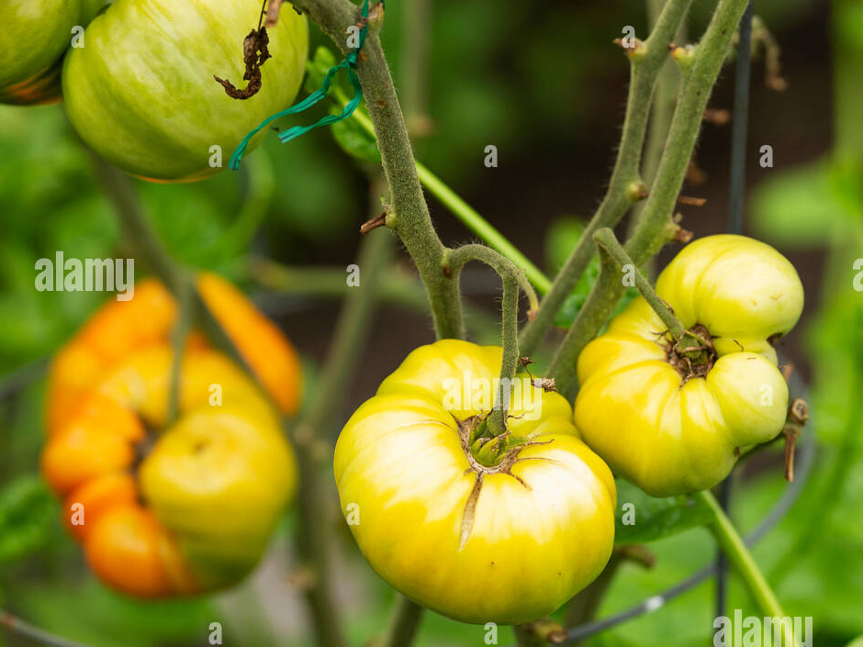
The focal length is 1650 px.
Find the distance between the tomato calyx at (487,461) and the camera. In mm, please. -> ~457 millimetres.
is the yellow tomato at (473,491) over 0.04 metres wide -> Yes.
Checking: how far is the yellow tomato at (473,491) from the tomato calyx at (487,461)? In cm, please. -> ~1.4 centimetres.
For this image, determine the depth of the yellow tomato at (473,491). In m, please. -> ~0.446 metres.
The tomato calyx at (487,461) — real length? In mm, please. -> ~39 millimetres.
